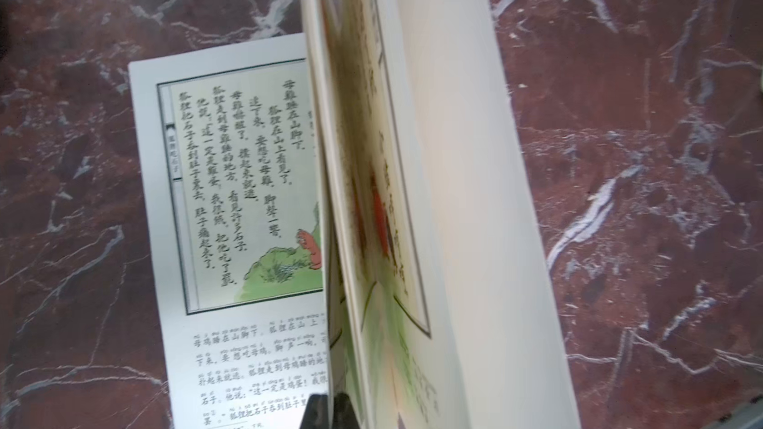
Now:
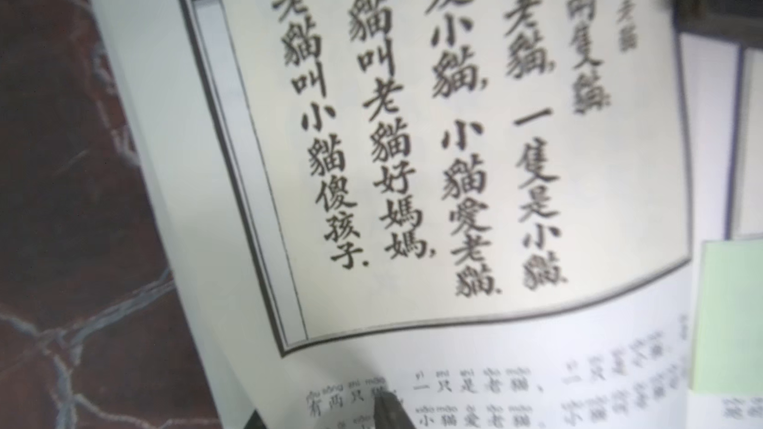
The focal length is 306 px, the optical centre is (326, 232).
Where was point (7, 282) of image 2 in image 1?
[150, 361]
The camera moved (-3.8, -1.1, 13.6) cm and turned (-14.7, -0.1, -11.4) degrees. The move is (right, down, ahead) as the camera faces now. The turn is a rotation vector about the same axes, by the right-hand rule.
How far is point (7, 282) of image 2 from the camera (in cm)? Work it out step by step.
Match in image 1: (150, 361)
Lens distortion: small
Corrected for the turn = (150, 361) rotated by (14.7, 0.1, 11.4) degrees = (147, 242)
Disparity in x = 147 - 7 = 140 px
Pixels from centre = 147 - 326 = -179 px
Depth = (focal length * move right - pixels from centre * move ahead) / disparity = (306 * (-3.8) - (-179) * 13.6) / 140 = (-1162.8 - (-2434.4)) / 140 = 1271.6 / 140 = 9.1 cm
